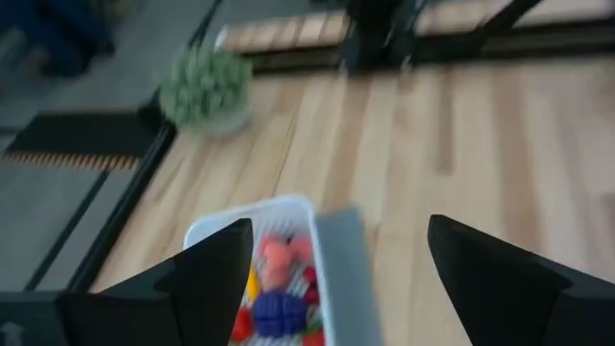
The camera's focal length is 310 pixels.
Say which is more distant from the camera: the spot at (115, 157) or the spot at (286, 245). Use a full sentence. Answer: Of the spot at (115, 157) and the spot at (286, 245), the camera is farther from the spot at (115, 157).
need distance the spot at (115, 157) to the spot at (455, 297)
Roughly is fine. Use a full sentence. Answer: The direct distance between the spot at (115, 157) and the spot at (455, 297) works out to 223 centimetres.
Is the spot at (514, 159) further away from the camera than the spot at (450, 306)? (Y/N) Answer: Y
Quick one: the spot at (275, 37) nearer the lens than the spot at (455, 297)? (Y/N) Answer: N
What is the depth value of the spot at (254, 35)? Roughly is fine. Use a full sentence. Answer: The camera sees the spot at (254, 35) at a depth of 65 centimetres.
